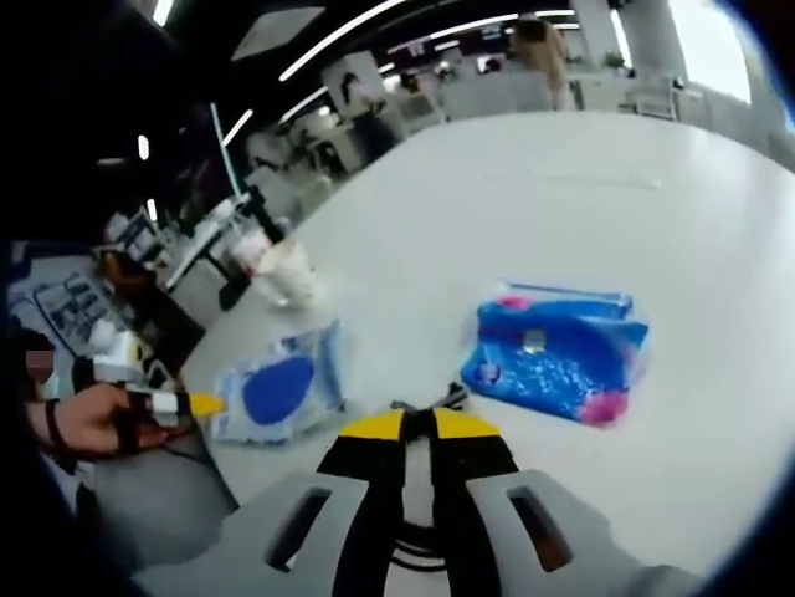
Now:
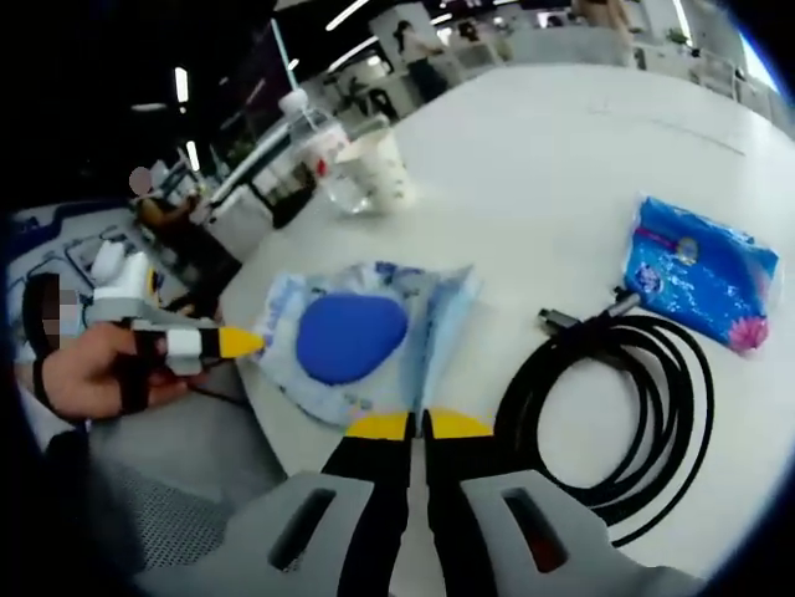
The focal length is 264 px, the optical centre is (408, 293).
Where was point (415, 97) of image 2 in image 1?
[361, 150]
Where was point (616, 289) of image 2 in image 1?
[452, 384]
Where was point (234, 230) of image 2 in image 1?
[192, 296]
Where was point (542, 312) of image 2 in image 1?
[393, 403]
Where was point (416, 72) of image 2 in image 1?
[361, 125]
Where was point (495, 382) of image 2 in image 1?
hidden
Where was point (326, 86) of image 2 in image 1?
[278, 137]
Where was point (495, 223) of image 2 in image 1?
[375, 323]
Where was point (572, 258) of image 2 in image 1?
[426, 354]
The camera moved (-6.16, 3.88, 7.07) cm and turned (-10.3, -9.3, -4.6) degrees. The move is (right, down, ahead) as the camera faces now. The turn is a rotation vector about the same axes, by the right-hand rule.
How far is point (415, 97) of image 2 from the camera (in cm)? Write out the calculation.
Same point in image 1: (361, 150)
Lens distortion: too large to triangulate
Depth by eye ~ 278.2 cm
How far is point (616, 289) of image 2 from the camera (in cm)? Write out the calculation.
Same point in image 1: (452, 384)
Lens distortion: too large to triangulate
Depth by eye ~ 11.7 cm
